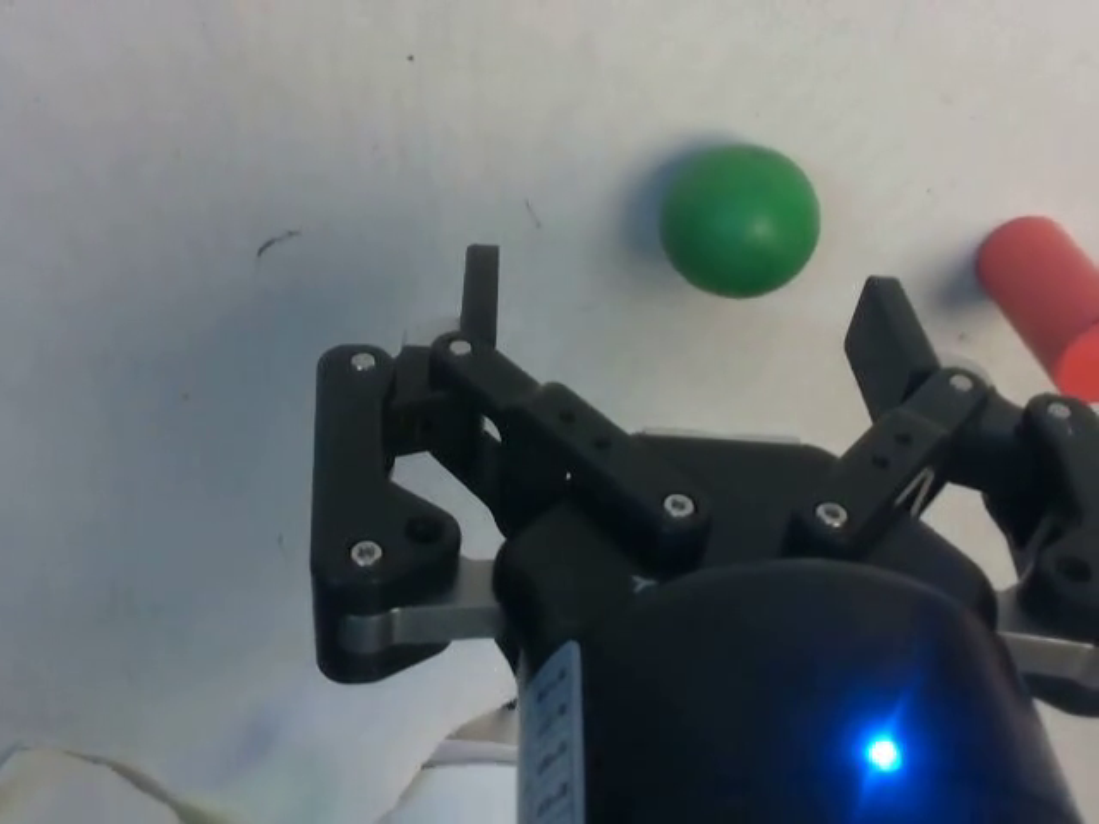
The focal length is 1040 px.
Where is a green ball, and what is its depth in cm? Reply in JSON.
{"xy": [739, 213], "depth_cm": 28.0}
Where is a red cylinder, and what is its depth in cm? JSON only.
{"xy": [1036, 273], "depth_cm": 30.9}
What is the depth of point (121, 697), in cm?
45.2
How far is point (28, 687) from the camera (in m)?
0.445
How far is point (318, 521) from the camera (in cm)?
14.5
